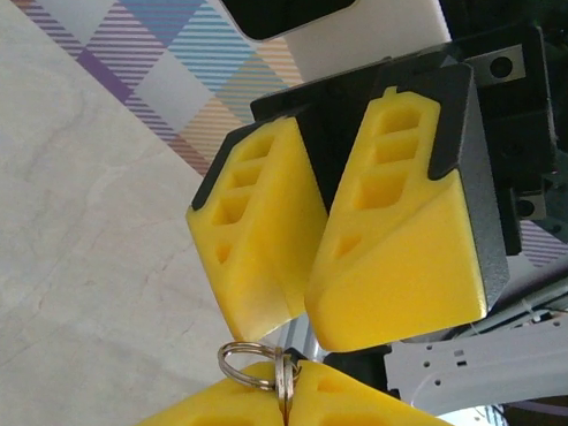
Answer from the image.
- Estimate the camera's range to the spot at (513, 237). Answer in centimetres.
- Around 13.9 cm.
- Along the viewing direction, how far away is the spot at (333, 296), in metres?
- 0.082 m or so.
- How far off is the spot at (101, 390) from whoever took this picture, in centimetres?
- The camera is 37.6 cm from the spot at (101, 390).
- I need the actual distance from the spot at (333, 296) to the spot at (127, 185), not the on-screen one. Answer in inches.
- Somewhere around 19.3 in.
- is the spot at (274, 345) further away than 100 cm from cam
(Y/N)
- N
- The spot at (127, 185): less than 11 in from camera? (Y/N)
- N
